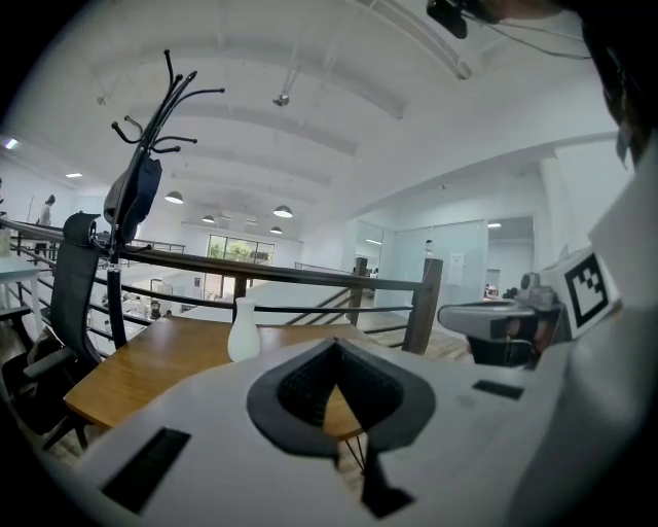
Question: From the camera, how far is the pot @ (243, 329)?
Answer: Maybe 398 mm.

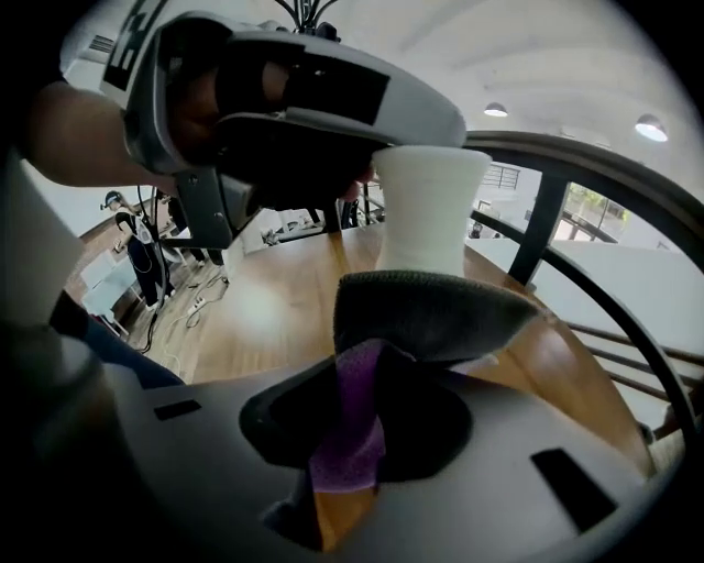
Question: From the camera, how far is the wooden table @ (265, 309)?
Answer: Maybe 289 mm.

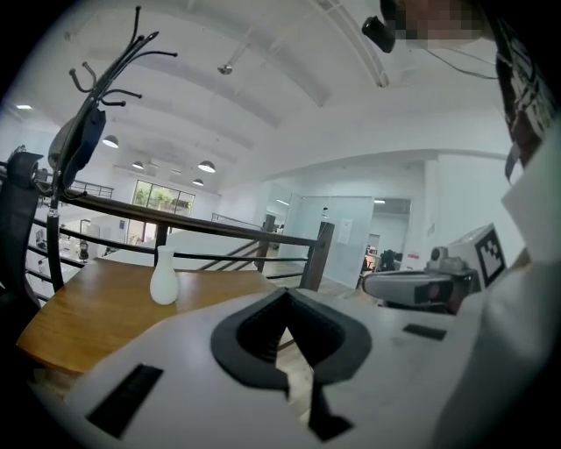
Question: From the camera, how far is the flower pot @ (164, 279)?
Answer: Maybe 333 mm.

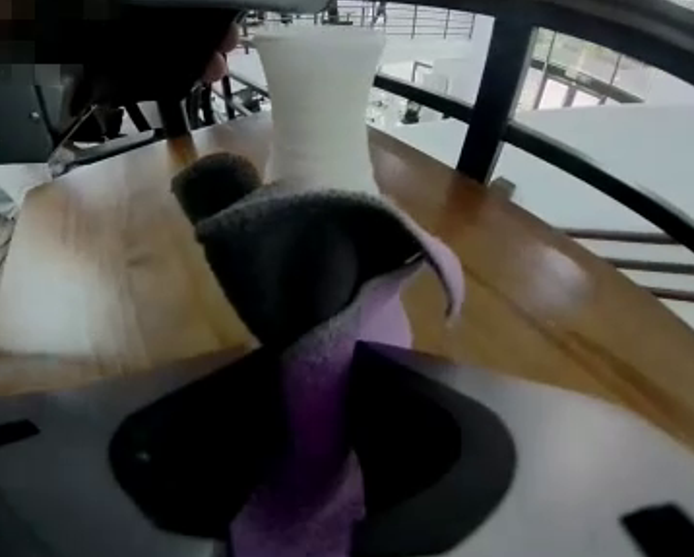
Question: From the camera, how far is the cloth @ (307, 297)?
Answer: Maybe 101 mm.

